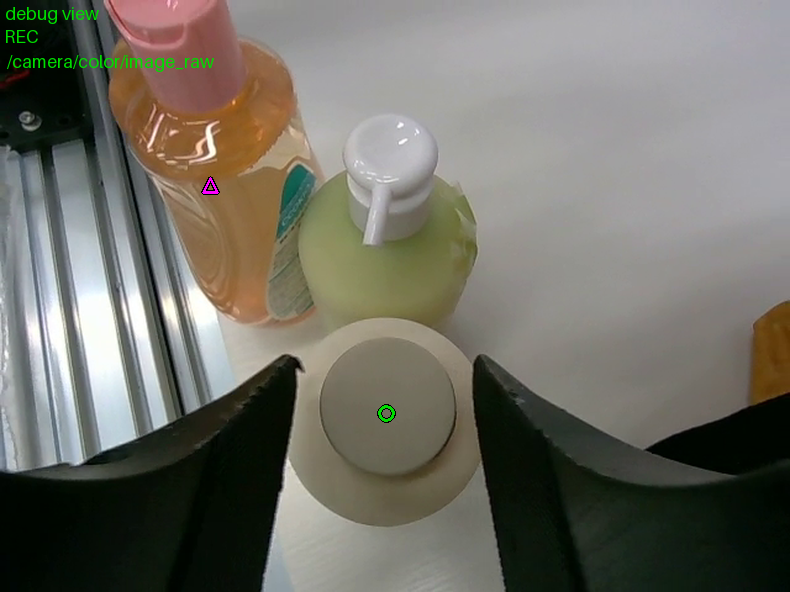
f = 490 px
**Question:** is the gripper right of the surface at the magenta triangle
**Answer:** yes

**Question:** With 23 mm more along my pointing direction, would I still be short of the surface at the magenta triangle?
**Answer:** yes

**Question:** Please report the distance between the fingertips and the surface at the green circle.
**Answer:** around 17 mm

